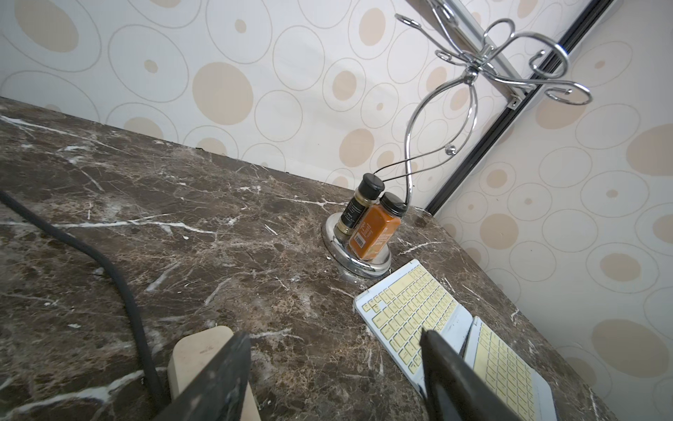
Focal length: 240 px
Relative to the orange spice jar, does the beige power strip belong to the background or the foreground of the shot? the foreground
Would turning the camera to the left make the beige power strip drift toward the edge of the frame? no
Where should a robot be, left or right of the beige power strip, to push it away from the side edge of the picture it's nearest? left
